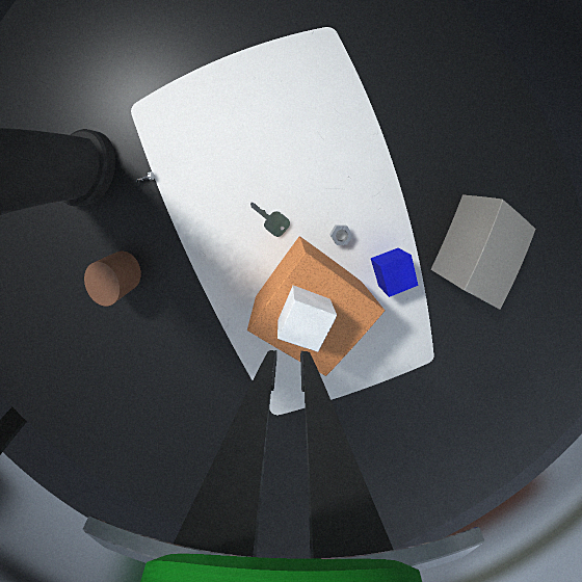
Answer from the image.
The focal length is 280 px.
Does the key lie left or right of the jaws?
Answer:
left
What is the fingertip distance to the box located at column 321, row 284, in cm? No need to be exact.
Answer:
8 centimeters
alignment move for the box located at column 484, row 248, in cm? No need to be exact.
Answer:
18 centimeters right and 5 centimeters up
How far forward must the end effector still travel before its fingertips draw level with the spot at pixel column 334, row 247, in cm? No need to be exact.
Answer:
16 centimeters
How far must I translate sideways so my jaws align with the nut, in cm? No need to be exact.
Answer:
6 centimeters right
up or down, gripper frame, gripper line to the key, how far
[cm] No need to be exact.
Answer:
6 centimeters up
Do we move right or left to line up with the cylinder?
Answer:
left
